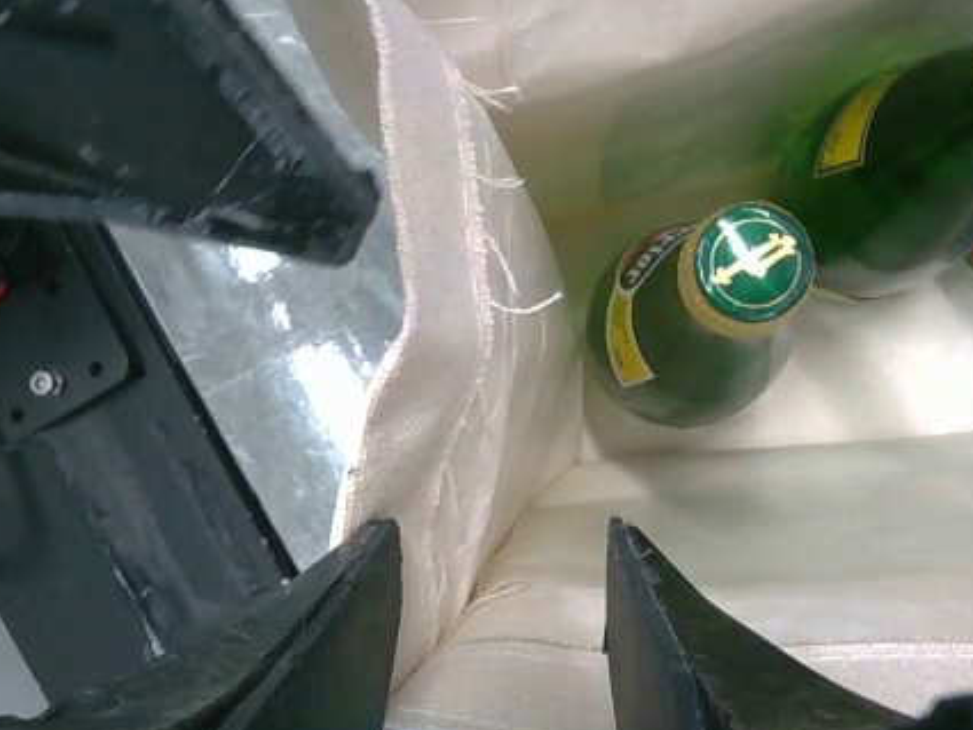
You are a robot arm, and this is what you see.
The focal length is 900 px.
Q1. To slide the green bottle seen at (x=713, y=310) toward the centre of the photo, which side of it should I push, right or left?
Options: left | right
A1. right

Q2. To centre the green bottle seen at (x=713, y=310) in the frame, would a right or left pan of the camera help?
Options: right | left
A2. right

